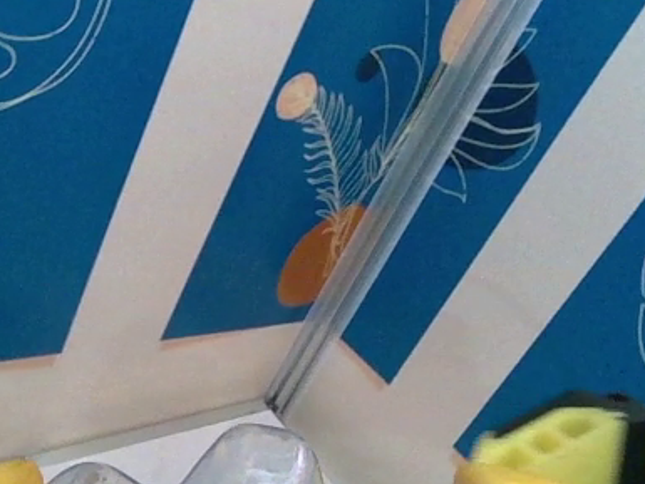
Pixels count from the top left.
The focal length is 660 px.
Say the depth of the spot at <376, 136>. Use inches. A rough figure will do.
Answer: That's 31 inches.
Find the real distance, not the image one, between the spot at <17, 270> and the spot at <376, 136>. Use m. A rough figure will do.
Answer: Just about 0.43 meters.
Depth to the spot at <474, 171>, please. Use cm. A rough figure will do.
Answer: It's 81 centimeters away.
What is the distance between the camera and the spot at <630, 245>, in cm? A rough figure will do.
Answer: Somewhere near 71 centimeters.
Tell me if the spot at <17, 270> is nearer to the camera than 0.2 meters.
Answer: No
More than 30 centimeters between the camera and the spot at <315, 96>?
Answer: Yes
